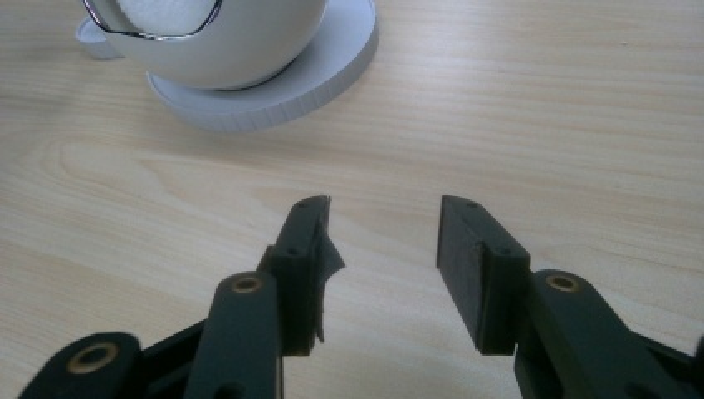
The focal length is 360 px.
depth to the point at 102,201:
215mm.
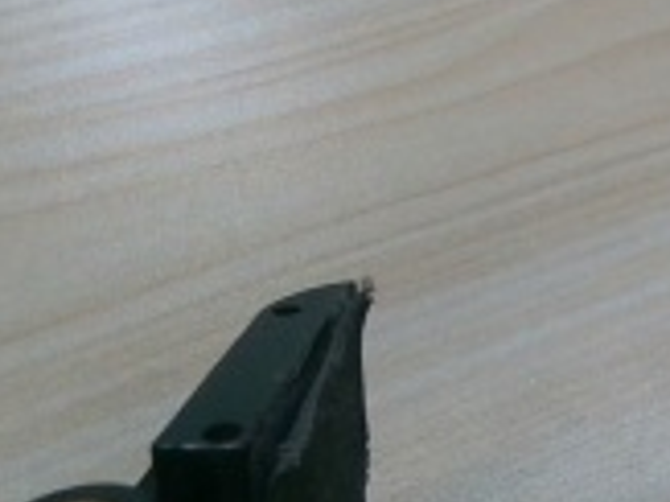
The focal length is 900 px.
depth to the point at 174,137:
170mm.
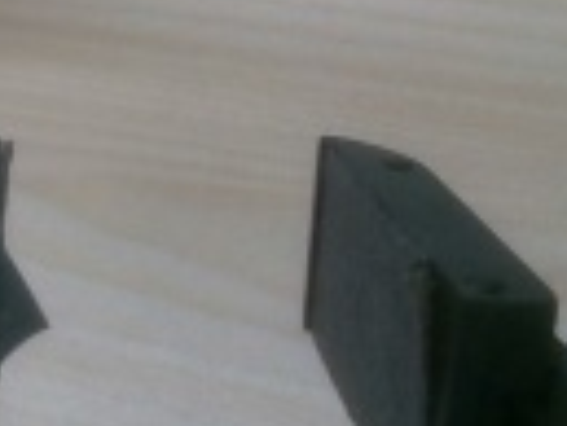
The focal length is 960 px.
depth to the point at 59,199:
180mm.
